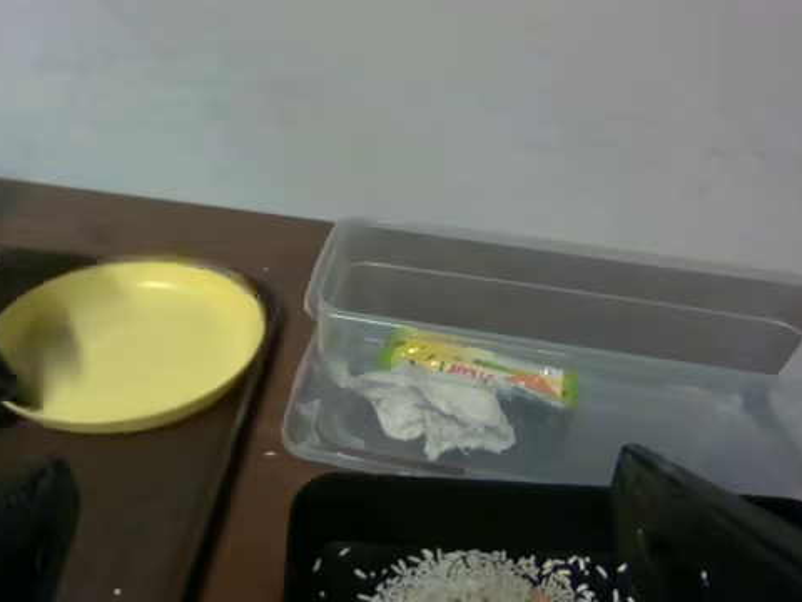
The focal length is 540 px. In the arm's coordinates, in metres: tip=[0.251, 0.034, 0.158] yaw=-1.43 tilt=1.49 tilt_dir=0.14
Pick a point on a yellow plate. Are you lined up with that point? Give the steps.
Yellow plate: at (127, 341)
Going straight down, the gripper lands: below the picture
Error right in the picture: about -0.144 m
Error up in the picture: about 0.261 m
Picture right, in the arm's axes = (cos(yaw), sin(yaw)) = (cos(-1.43), sin(-1.43)) = (0.140, -0.990)
Picture up, in the arm's axes = (-sin(yaw), cos(yaw)) = (0.990, 0.140)
Move = error right * picture right + error up * picture up = -0.144 * (0.140, -0.990) + 0.261 * (0.990, 0.140) = (0.238, 0.179) m
Goal = tip + move = (0.251, 0.034) + (0.238, 0.179) = (0.489, 0.213) m
Length of the move = sqrt(0.238^2 + 0.179^2) = 0.298 m
Lined up (within 0.02 m)? 0.298 >= 0.02, so no
